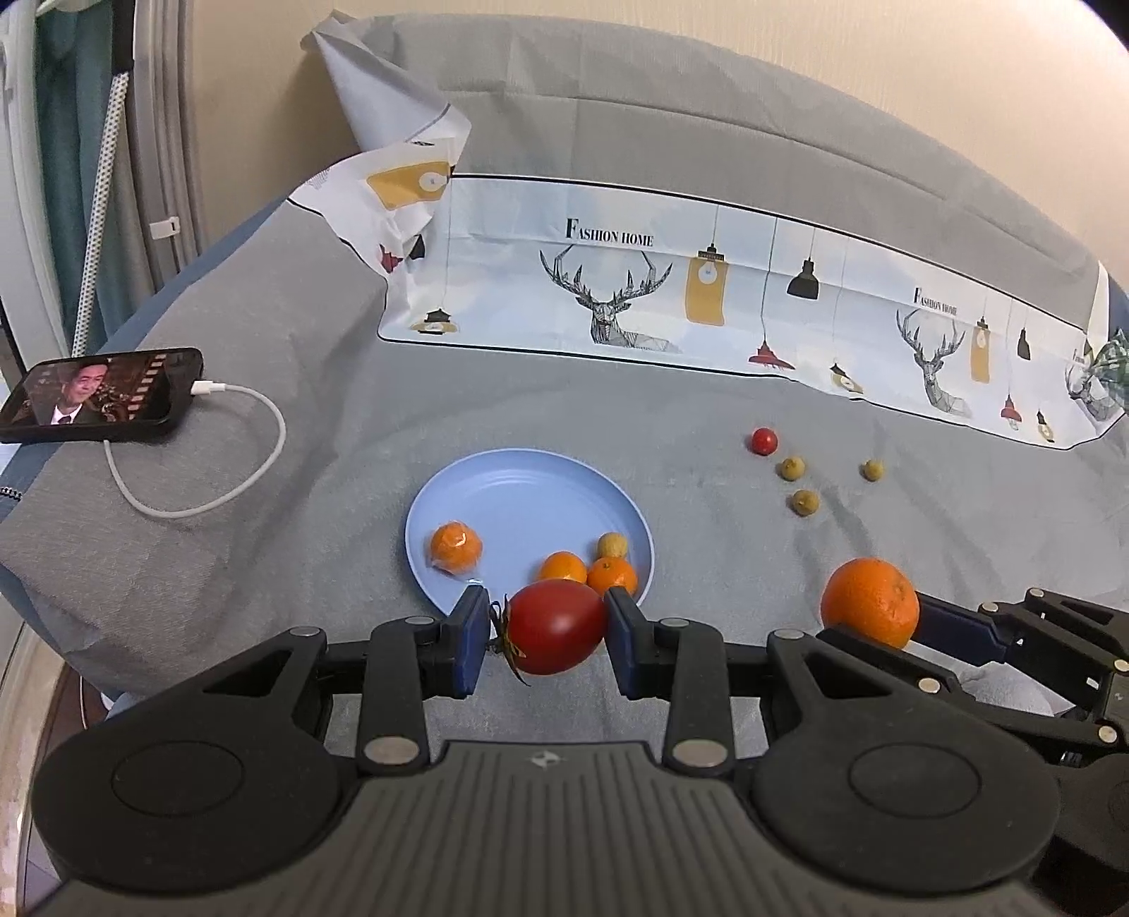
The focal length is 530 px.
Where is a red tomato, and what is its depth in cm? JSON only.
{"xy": [558, 618], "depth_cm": 13.3}
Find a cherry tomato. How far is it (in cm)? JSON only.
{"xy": [762, 441], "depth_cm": 55.9}
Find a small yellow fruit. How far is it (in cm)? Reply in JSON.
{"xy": [613, 546], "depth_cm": 41.8}
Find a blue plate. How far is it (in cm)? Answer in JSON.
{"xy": [530, 504], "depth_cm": 45.7}
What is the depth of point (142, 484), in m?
0.224
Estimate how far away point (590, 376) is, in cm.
62.2
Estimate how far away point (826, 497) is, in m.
0.527
